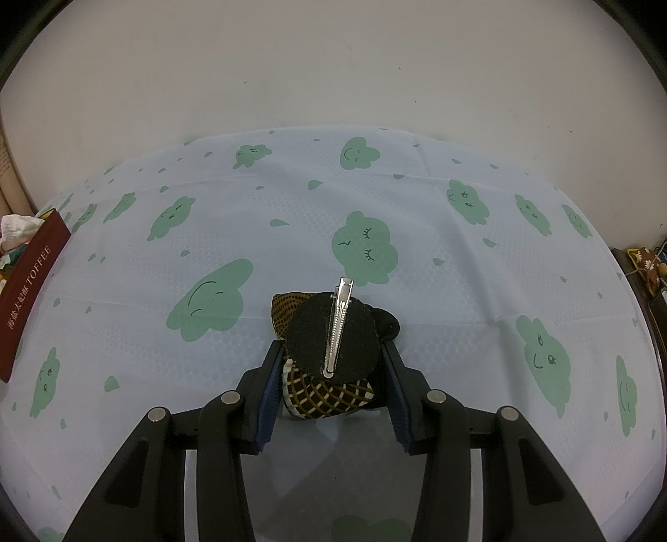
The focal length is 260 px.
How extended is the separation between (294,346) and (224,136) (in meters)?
0.354

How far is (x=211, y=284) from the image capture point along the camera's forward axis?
0.497 feet

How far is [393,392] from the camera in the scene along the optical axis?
85mm

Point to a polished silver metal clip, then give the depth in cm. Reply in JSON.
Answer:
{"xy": [339, 323], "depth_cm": 10.3}

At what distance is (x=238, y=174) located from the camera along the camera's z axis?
0.791 ft

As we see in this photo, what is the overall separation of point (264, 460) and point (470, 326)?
12.5cm

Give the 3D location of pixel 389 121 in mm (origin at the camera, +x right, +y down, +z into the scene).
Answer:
(76, -213, 284)

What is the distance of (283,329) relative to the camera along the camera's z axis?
0.118m

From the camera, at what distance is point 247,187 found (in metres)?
0.222

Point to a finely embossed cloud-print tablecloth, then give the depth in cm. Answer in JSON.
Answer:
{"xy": [459, 292], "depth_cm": 14.3}

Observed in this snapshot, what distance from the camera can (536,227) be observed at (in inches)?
7.41

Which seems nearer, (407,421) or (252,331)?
(407,421)

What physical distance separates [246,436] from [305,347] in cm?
4.5

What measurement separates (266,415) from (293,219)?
14.6cm

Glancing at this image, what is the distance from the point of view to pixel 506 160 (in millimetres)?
279

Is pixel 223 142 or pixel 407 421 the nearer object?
pixel 407 421

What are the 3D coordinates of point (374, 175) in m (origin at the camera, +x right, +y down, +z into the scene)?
(0.041, -0.103, 0.229)

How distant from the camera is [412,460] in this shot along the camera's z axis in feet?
0.289
